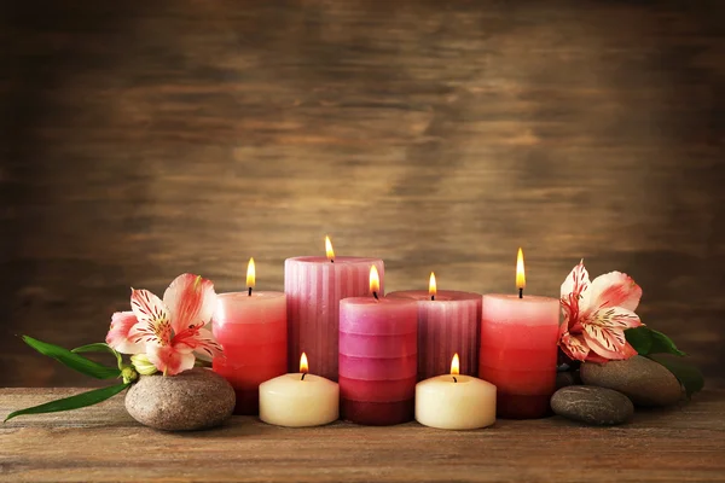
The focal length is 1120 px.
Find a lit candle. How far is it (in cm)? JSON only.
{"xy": [520, 349], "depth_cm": 87.9}
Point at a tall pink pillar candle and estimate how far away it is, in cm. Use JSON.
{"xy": [377, 360], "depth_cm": 85.6}
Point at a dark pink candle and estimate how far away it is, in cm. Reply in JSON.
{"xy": [322, 304], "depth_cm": 90.8}
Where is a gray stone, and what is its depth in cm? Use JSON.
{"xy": [181, 400], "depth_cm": 83.6}
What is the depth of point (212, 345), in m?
0.873
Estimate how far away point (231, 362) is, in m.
0.898
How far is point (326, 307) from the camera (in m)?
0.908
